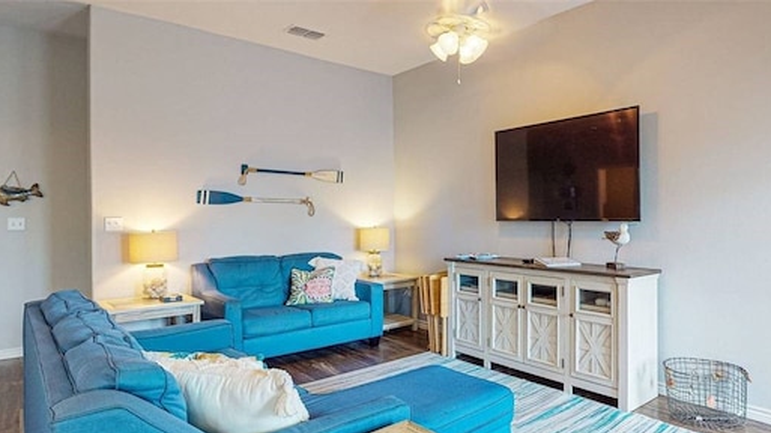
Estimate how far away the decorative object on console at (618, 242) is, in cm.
341.7
